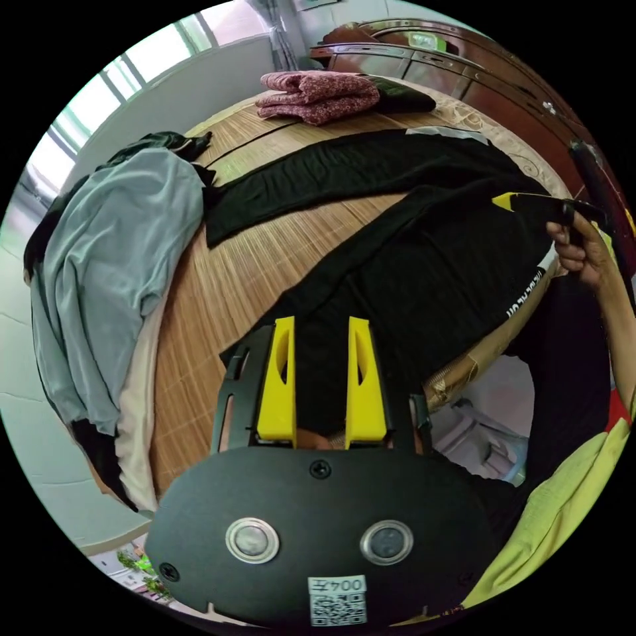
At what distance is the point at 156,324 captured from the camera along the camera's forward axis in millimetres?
287

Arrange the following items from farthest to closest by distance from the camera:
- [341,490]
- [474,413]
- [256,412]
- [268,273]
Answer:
[474,413], [268,273], [256,412], [341,490]

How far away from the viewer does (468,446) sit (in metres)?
0.50

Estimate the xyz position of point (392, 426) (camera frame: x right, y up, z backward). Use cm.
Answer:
(2.8, -3.9, -6.2)

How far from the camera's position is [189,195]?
300 millimetres

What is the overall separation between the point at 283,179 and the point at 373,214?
216 millimetres

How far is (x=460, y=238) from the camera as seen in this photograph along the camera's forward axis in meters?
0.23

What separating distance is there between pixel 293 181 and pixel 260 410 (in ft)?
1.36

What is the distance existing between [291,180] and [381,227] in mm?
225

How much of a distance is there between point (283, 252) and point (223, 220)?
0.18 metres

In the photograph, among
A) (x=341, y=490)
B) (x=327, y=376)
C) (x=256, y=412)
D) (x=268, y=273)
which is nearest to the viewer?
(x=341, y=490)

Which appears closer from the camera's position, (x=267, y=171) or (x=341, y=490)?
(x=341, y=490)

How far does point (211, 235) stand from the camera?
0.32 meters

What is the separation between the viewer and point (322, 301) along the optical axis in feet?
0.81

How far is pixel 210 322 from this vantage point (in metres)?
0.28

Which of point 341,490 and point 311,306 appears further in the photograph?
point 311,306

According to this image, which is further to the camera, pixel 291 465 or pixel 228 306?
pixel 228 306

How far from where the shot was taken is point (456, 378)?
20.7 centimetres

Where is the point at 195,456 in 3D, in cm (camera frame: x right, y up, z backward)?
(-21.4, -22.7, -22.7)

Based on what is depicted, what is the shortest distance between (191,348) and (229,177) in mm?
433

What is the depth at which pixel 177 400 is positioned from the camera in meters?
0.26

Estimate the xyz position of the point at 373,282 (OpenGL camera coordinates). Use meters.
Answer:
(0.072, 0.056, -0.240)

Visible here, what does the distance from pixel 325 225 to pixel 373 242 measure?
8.6 cm
